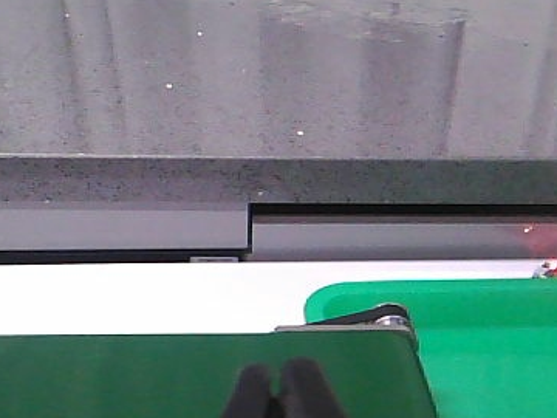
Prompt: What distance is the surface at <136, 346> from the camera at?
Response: Depth: 405 mm.

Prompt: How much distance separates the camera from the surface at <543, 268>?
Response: About 608 mm.

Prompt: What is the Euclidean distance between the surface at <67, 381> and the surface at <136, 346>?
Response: I get 42 mm.

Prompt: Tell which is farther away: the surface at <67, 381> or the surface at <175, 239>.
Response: Probably the surface at <175, 239>.

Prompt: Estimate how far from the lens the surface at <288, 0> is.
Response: I'd say 1036 mm.

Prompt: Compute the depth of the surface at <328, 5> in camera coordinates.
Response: The surface at <328, 5> sits about 1018 mm away.

